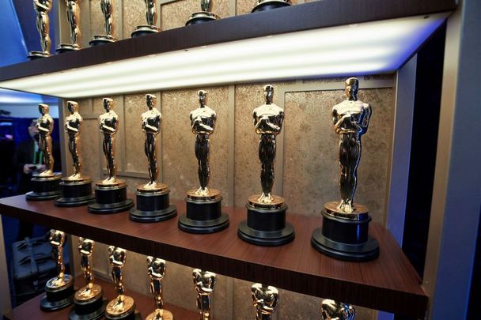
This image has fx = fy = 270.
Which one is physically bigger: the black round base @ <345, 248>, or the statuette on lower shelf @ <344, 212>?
statuette on lower shelf
